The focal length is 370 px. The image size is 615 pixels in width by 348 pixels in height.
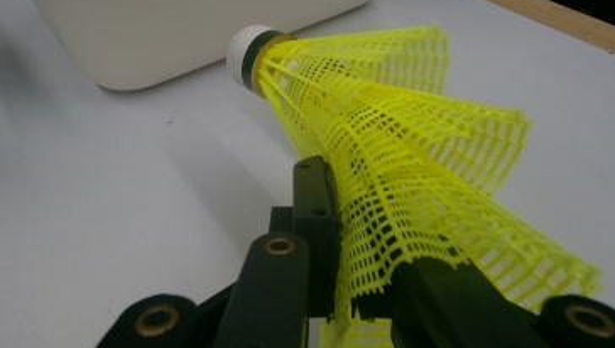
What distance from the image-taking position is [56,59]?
0.807ft

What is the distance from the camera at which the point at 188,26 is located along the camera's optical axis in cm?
21.0

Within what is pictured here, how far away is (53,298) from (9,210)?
56 millimetres

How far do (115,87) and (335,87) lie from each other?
16.3 cm

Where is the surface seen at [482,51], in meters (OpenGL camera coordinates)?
(0.129, 0.090, -0.268)

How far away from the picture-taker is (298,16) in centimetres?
25.7

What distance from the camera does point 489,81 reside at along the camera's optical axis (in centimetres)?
24.4

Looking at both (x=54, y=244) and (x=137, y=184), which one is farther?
(x=137, y=184)

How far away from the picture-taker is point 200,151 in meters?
0.197

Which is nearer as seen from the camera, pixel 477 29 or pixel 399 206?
pixel 399 206

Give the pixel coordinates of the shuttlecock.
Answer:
[386,154]

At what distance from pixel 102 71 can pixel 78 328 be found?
13.7 cm

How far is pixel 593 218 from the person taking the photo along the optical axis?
17.7 cm

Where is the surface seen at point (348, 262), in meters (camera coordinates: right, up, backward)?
(0.009, -0.019, -0.077)

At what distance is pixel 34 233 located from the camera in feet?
0.532

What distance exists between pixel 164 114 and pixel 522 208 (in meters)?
0.199

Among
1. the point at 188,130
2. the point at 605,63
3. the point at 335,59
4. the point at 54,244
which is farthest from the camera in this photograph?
the point at 605,63

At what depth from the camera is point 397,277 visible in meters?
0.069

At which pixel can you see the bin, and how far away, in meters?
(201, 12), 0.209 meters
